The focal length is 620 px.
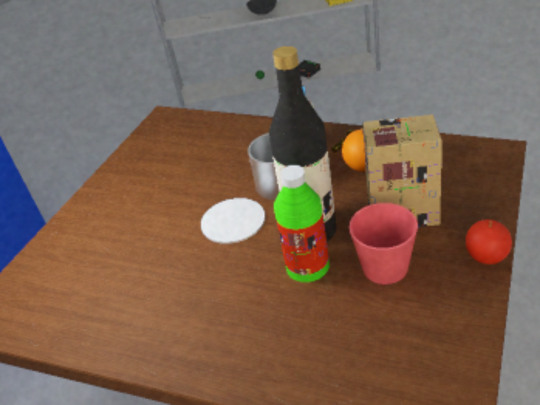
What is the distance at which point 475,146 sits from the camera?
1045 mm

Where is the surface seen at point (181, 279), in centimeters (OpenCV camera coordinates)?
(-12.6, 11.1, 91.6)

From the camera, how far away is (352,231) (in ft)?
2.68

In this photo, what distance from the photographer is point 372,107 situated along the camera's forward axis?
235.8 cm

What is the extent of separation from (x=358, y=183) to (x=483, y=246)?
0.885 ft

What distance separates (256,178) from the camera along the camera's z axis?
3.321ft

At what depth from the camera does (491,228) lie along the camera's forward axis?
81.2cm

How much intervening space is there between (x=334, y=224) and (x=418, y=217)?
0.413 feet

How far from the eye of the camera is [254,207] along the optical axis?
100.5 cm

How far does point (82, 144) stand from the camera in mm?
2454

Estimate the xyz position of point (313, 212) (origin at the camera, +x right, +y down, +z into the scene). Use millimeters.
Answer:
(56, 13, 798)

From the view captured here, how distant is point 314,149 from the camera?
815 mm

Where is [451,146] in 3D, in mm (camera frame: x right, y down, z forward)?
(317, -99, 1056)

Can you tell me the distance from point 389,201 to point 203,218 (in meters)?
0.30

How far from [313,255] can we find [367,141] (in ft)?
0.57

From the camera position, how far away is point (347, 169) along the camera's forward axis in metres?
1.05

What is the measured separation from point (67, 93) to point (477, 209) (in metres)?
2.27
